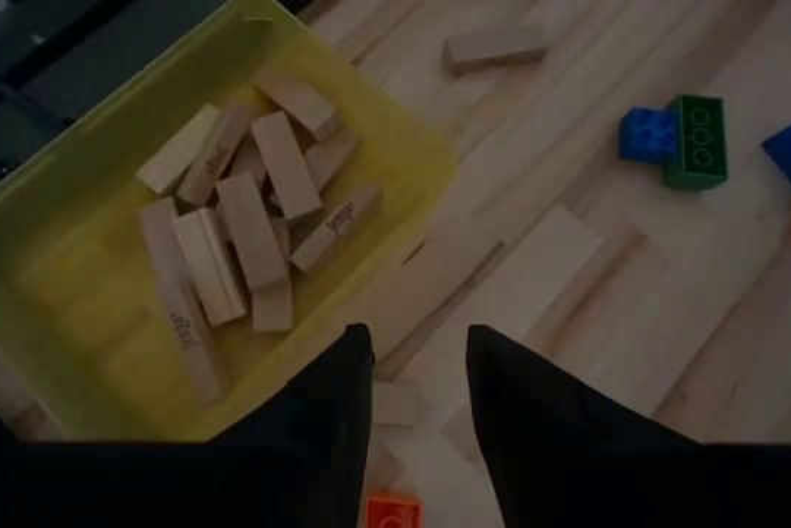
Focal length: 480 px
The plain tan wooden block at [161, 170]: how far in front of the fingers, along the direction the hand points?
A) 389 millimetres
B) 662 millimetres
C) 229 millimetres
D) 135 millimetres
C) 229 millimetres
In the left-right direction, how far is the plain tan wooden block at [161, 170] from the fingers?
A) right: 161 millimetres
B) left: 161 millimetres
B) left: 161 millimetres
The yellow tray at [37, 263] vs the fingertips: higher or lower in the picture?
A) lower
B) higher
B) higher
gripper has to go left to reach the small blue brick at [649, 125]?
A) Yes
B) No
B) No
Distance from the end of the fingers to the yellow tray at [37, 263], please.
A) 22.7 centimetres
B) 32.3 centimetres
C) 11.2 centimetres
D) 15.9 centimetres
B) 32.3 centimetres
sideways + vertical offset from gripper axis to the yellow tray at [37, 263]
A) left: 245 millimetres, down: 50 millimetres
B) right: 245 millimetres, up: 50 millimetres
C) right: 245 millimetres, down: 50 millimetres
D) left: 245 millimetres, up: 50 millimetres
A) left: 245 millimetres, down: 50 millimetres
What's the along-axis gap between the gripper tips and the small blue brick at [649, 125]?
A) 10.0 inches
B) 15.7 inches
A) 10.0 inches
